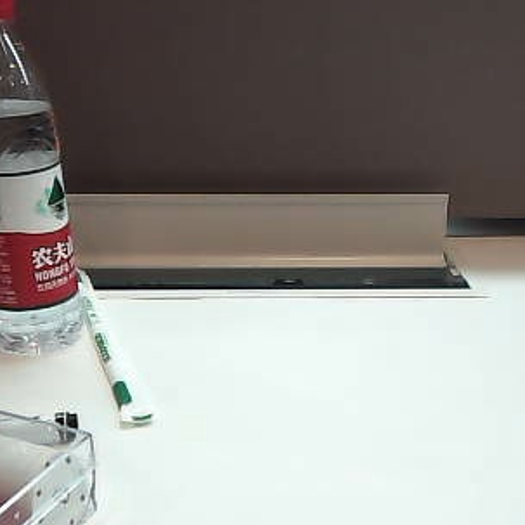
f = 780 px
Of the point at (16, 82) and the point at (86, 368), the point at (86, 368) is lower.
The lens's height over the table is 23.9 centimeters.
